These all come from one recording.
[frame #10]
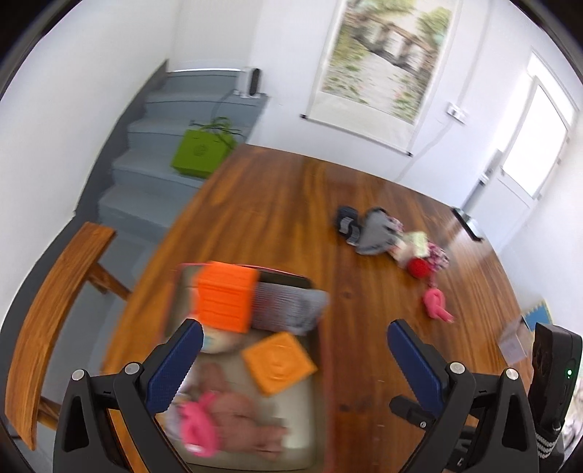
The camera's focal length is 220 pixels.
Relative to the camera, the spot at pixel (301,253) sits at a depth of 0.39 metres.
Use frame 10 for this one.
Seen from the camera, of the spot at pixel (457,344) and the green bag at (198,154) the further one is the green bag at (198,154).
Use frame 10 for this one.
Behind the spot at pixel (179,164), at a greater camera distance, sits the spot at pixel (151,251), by 0.16 metres.
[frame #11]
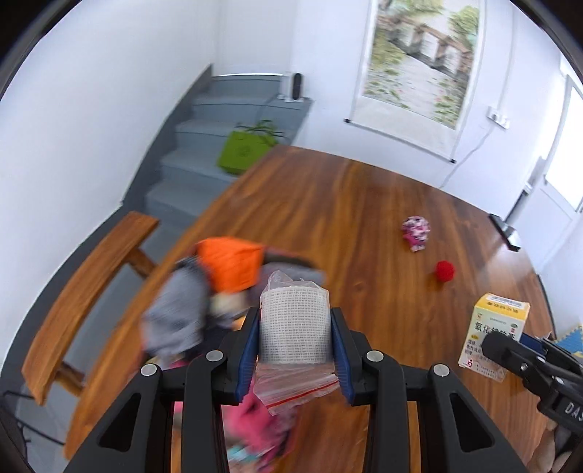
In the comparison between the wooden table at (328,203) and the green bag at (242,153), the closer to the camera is the wooden table.
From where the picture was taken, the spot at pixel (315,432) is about 0.20 metres away.
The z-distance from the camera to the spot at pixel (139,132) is 1.08 metres.
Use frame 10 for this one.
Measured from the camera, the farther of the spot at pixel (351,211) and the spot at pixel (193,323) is the spot at pixel (351,211).
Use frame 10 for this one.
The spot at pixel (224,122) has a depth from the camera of 1.14 metres.
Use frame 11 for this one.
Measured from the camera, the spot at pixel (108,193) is 1.05 metres away.
